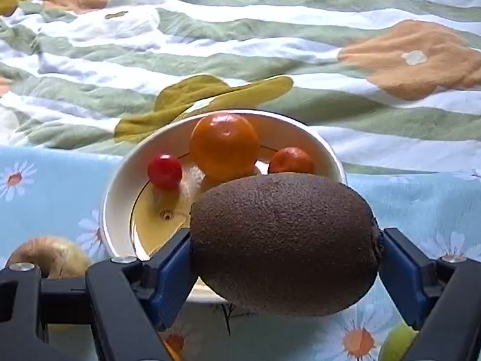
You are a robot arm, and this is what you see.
Taking the brown kiwi as the reference, is the small red fruit seen at (x=165, y=170) closer or farther from the camera's point of view?
Farther
Hey, can you tell me if the brown kiwi is narrower than 9.9 centimetres? Yes or no?
Yes
Taking the small red fruit seen at (x=165, y=170) as reference, does the brown kiwi lie to the right or left of it in the picture?
Right
Would a person carrying the brown kiwi over to the bowl seen at (x=119, y=194) have to move it toward the right or the left side of the photo?
Left
Taking the brown kiwi as the reference, is the bowl seen at (x=119, y=194) farther or closer from the camera's point of view?
Farther
